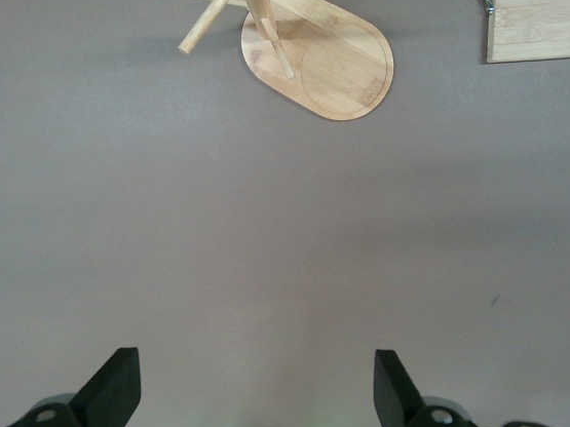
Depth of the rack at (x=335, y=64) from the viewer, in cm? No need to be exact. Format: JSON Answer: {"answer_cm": 56}
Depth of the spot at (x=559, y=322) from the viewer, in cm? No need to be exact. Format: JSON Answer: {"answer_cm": 64}
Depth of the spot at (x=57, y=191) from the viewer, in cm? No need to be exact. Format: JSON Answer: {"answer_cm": 61}
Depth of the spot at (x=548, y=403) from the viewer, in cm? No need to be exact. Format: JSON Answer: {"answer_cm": 67}
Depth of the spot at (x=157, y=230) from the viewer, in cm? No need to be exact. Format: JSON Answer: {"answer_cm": 62}
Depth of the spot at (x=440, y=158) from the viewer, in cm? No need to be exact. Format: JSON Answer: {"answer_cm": 59}
